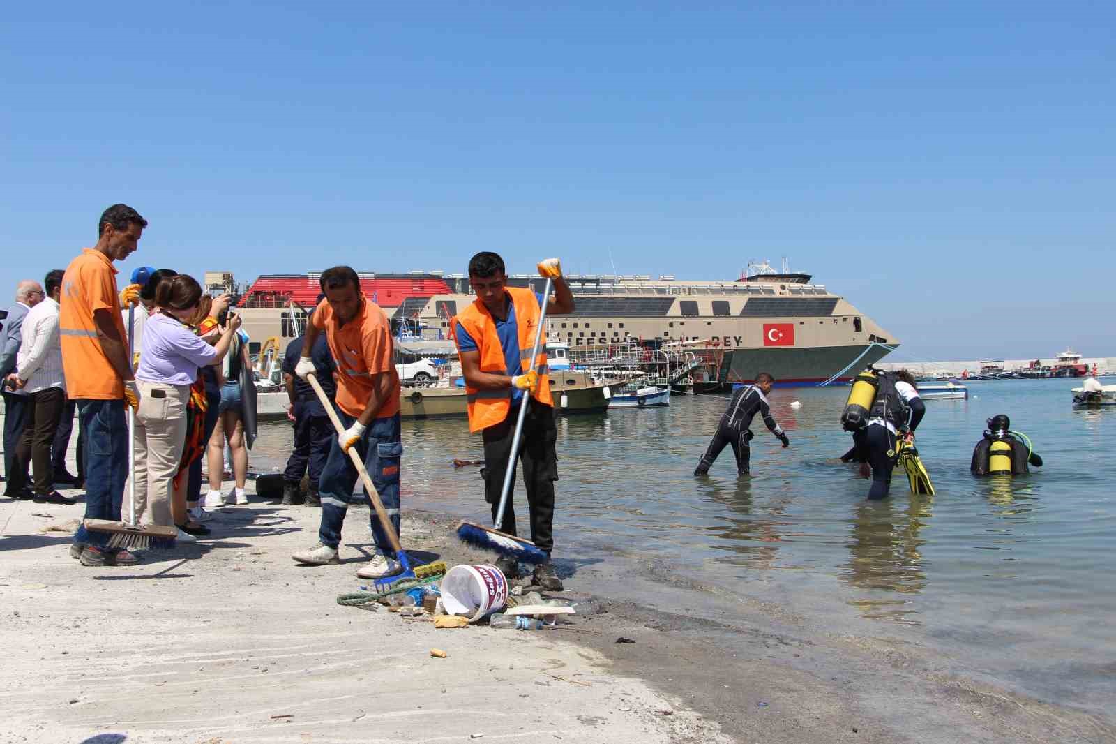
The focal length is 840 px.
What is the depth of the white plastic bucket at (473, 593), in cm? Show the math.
Edges: (439, 593), (508, 593)
Real size: about 30.9 cm
Size in pixels = 508 - 439 = 69 px
Depth = focal length * real size / size in pixels = 840 * 30.9 / 69 = 376.2 cm
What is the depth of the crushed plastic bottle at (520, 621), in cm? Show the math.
Edges: (489, 619), (544, 623)
Real size: about 24.4 cm
Size in pixels = sqrt((544 - 489)^2 + (623 - 619)^2) = 55 px
Depth = focal length * real size / size in pixels = 840 * 24.4 / 55 = 372.7 cm
